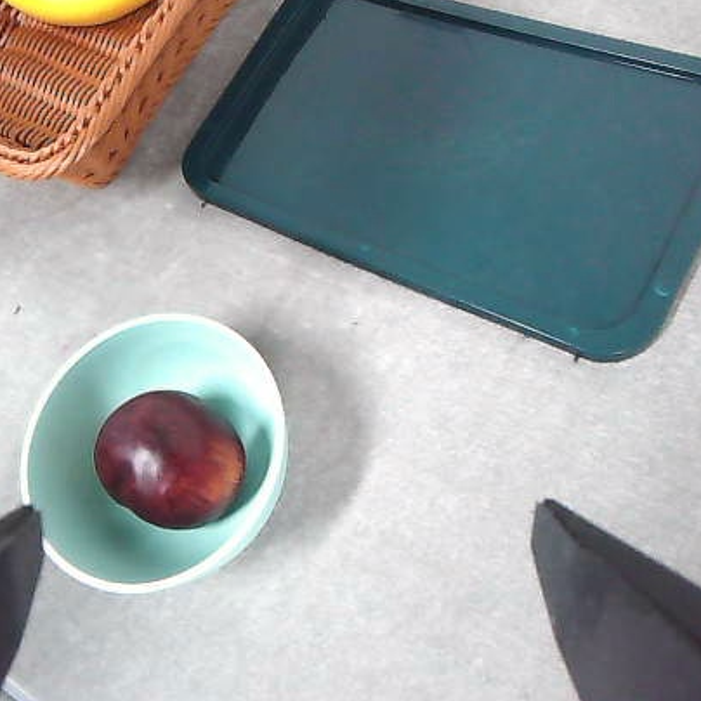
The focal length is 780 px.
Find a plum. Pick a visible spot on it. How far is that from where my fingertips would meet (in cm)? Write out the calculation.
Where the fingertips would meet: pixel (294, 527), depth ~ 12.3 cm
Plum: pixel (167, 455), depth ~ 32.7 cm
Forward = object depth - fingertip depth = 32.7 - 12.3 = 20.4 cm
Right of the fingertips ~ -5.1 cm
Down from the fingertips ~ 1.9 cm
Distance = sqrt(forward**2 + right**2 + down**2) = sqrt(20.4**2 + (-5.1)**2 + 1.9**2) = 21.1 cm
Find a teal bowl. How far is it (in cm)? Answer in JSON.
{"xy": [94, 540], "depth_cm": 34.8}
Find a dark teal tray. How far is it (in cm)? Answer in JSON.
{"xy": [530, 172], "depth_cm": 38.8}
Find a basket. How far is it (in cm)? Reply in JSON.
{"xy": [37, 99], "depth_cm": 49.7}
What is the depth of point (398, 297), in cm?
38.6
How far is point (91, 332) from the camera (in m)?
0.430
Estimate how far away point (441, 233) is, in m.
0.389
